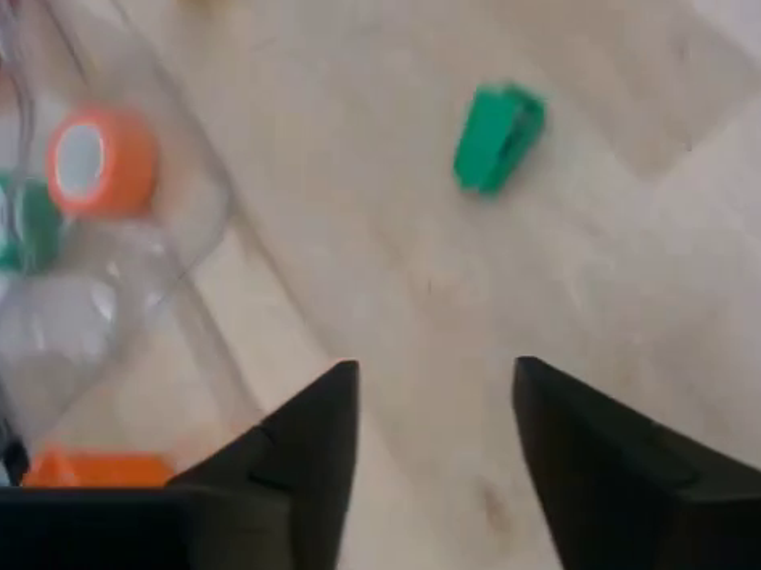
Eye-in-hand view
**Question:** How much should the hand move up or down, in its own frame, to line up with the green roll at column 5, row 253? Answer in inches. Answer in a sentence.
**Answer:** Move the gripper 1.3 inches down.

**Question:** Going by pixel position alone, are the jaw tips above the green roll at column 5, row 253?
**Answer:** No.

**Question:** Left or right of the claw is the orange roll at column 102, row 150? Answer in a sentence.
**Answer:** I'd say left.

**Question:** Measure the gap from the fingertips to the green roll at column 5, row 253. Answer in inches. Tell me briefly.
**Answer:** About 12.6 inches from the green roll at column 5, row 253.

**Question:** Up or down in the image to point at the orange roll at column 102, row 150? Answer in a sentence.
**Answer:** I'd say up.

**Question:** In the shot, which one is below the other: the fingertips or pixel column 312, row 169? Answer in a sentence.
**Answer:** The fingertips appear below pixel column 312, row 169 in the shot.

